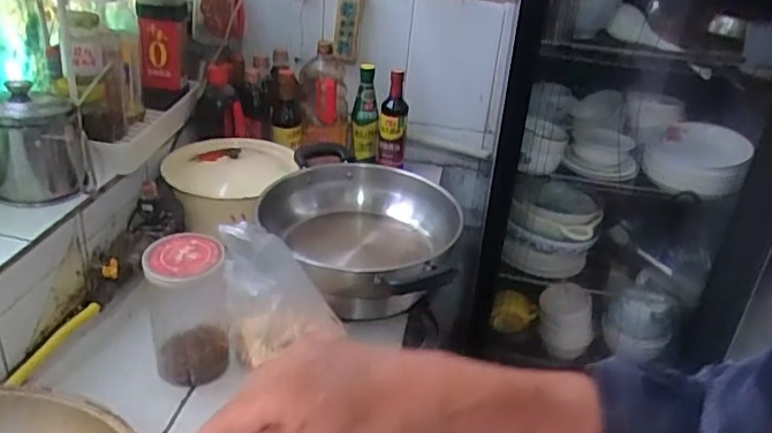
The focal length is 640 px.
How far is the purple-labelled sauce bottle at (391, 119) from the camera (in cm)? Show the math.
Opposite edges: (398, 69), (388, 166)
Real span ≈ 22.1 cm
Apparent span = √((398 - 388)² + (166 - 69)²) = 98 px
Distance from the camera = focal length × real span / apparent span = 640 × 22.1 / 98 = 144.3 cm
